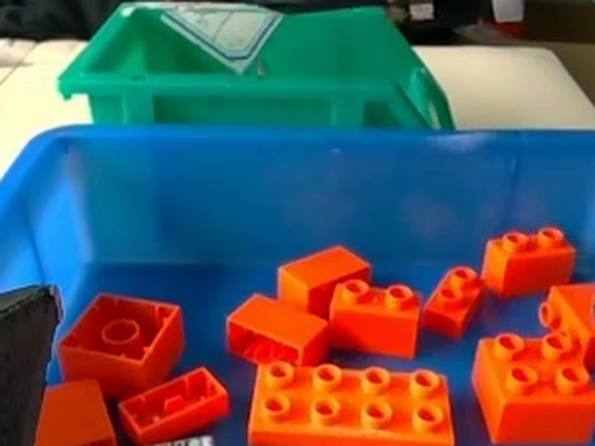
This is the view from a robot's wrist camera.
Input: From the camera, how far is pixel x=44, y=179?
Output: 28.7 centimetres
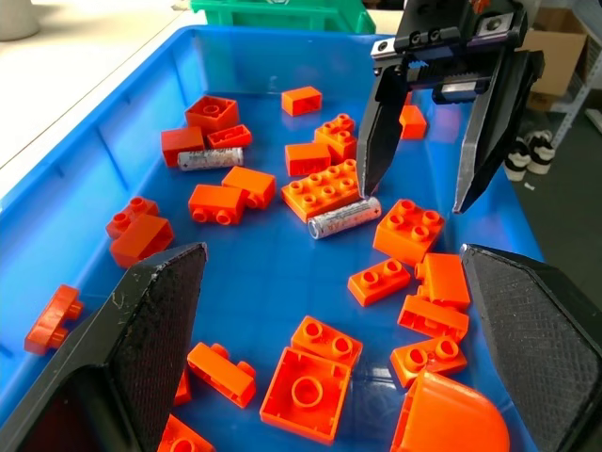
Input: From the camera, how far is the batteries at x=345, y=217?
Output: 22.7 centimetres
